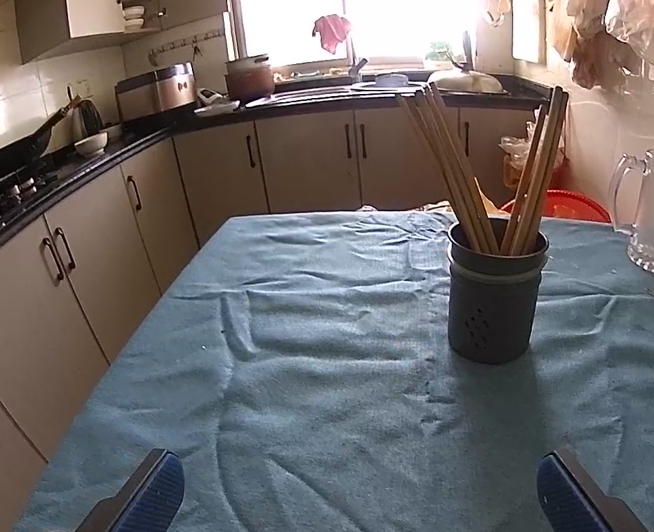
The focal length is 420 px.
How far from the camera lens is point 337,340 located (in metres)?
0.376

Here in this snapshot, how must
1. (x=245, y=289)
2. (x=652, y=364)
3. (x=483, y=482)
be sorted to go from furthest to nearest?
1. (x=245, y=289)
2. (x=652, y=364)
3. (x=483, y=482)

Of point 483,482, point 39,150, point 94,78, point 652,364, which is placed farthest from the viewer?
point 94,78

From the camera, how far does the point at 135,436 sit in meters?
0.294

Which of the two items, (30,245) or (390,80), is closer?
(30,245)

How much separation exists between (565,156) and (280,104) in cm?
100.0

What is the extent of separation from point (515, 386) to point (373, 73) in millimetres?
1788

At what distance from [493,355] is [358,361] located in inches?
4.53

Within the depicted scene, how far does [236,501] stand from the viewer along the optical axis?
0.241m

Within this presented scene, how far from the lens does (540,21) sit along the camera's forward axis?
121.4 centimetres

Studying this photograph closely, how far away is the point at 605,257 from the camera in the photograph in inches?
18.35

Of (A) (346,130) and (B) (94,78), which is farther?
(B) (94,78)

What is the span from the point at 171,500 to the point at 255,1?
2272mm

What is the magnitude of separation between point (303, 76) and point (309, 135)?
62.8cm

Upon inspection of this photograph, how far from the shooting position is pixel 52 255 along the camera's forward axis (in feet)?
3.133

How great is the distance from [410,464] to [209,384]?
18.4 centimetres

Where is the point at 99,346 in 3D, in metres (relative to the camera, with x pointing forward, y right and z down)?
(1.134, -0.705, 0.219)

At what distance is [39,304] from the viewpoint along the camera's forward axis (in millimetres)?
899

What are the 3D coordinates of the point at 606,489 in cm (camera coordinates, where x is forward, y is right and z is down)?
(20.5, 18.8, 14.4)

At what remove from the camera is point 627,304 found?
1.222 ft

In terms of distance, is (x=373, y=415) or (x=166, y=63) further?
(x=166, y=63)

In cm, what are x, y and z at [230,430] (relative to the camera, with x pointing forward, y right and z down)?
(29.6, -7.6, 12.3)

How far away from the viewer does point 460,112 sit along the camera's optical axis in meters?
1.362
